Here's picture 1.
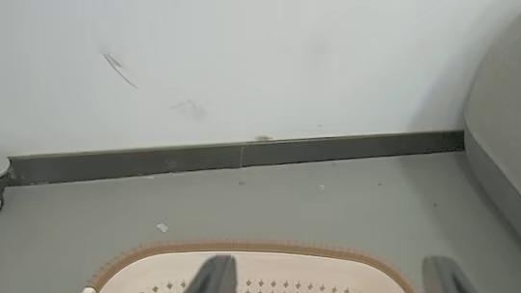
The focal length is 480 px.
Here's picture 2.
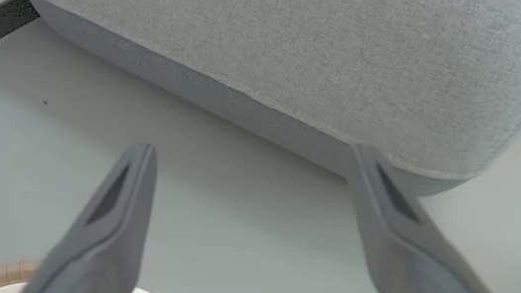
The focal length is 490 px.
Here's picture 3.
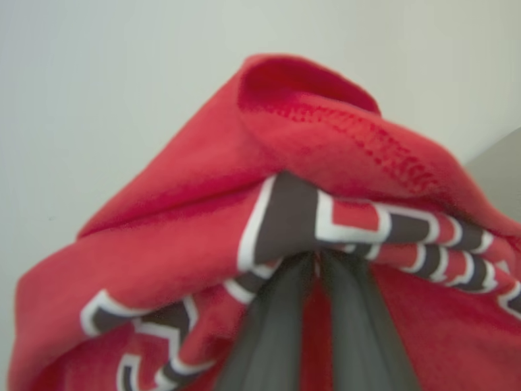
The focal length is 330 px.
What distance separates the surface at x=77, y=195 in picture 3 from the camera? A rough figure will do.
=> 16 inches
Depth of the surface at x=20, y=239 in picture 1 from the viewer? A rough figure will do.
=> 25 inches
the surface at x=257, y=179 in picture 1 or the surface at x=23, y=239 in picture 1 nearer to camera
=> the surface at x=23, y=239 in picture 1
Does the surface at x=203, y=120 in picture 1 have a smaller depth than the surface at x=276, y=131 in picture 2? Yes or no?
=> no
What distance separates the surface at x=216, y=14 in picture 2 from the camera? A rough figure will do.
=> 17 inches
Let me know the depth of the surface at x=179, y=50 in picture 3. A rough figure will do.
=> 17 inches
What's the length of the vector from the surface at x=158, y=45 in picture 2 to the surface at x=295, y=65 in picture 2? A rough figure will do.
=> 6 inches
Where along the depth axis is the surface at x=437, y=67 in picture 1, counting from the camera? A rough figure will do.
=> 28 inches
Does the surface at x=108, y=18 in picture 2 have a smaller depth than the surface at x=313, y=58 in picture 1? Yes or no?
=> yes
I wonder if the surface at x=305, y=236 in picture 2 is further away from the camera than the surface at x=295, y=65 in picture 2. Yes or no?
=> yes
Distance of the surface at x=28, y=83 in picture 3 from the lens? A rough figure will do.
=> 15 inches
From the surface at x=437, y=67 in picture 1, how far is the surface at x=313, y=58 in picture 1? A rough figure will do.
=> 8 inches
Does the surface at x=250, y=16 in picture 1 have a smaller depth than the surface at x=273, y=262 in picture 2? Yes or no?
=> no
